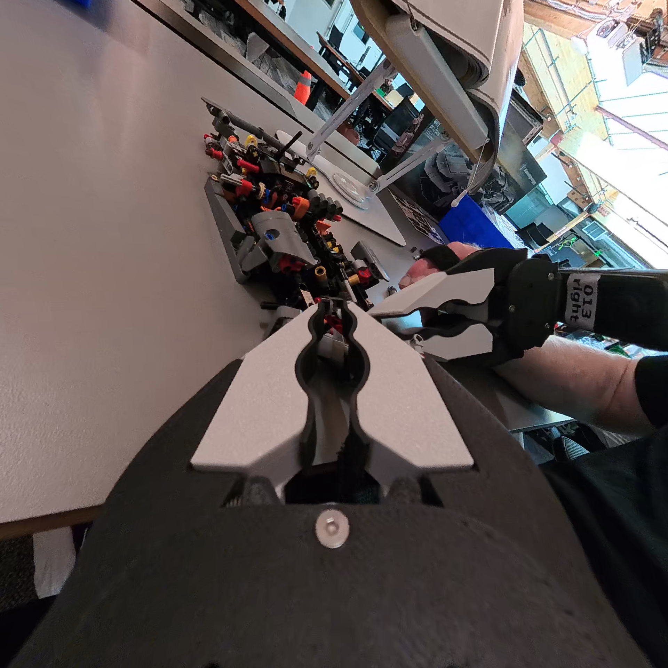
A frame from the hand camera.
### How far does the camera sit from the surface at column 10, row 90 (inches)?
6.4 inches.

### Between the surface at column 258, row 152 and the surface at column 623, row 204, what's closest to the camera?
The surface at column 258, row 152.

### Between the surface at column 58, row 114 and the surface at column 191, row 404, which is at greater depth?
The surface at column 58, row 114.

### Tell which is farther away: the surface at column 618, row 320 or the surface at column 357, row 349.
The surface at column 618, row 320.

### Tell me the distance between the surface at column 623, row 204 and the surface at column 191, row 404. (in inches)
295.7 inches.

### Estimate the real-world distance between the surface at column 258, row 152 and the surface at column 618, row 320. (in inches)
11.0 inches.

